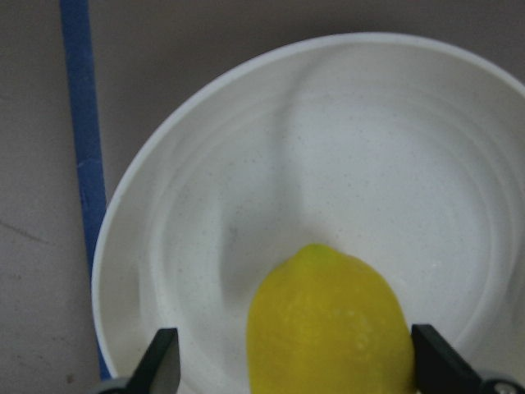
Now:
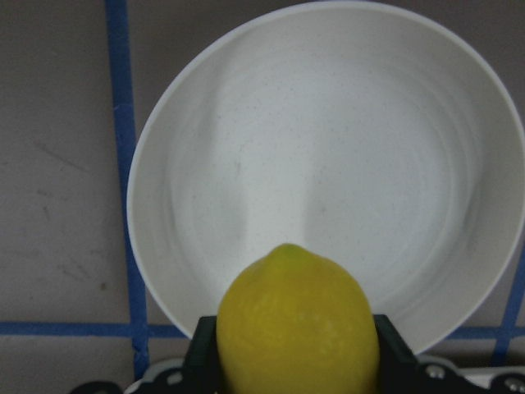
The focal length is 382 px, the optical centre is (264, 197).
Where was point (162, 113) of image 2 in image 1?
[136, 177]
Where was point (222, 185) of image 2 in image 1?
[215, 255]
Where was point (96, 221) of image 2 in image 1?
[58, 301]
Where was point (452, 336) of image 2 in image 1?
out of view
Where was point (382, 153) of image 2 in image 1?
[410, 212]
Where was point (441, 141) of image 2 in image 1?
[481, 196]
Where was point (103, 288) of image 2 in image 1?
[70, 380]
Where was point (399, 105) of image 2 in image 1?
[431, 154]
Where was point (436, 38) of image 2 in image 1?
[481, 76]
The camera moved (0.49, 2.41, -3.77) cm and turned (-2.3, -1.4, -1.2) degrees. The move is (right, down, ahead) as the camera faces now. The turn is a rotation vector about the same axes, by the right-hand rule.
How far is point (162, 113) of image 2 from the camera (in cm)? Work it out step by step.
Match in image 1: (136, 177)
Lens distortion: small
Corrected for the turn = (136, 177) rotated by (2.3, 1.4, 1.2) degrees = (147, 159)
Shift in y = 159 - 113 = 46 px
Pixels from centre = 159 - 197 = -38 px
Depth = (focal length × move down - pixels from centre × move ahead) / shift = (382 × 2.41 - (-38) × (-3.77)) / 46 = (920.62 - 143.26) / 46 = 777.36 / 46 = 16.9 cm
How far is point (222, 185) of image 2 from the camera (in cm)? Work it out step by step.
Match in image 1: (215, 255)
Lens distortion: small
Corrected for the turn = (215, 255) rotated by (2.3, 1.4, 1.2) degrees = (224, 238)
Shift in y = 238 - 185 = 53 px
Pixels from centre = 238 - 197 = 41 px
Depth = (focal length × move down - pixels from centre × move ahead) / shift = (382 × 2.41 - 41 × (-3.77)) / 53 = (920.62 - (-154.57)) / 53 = 1075.19 / 53 = 20.3 cm
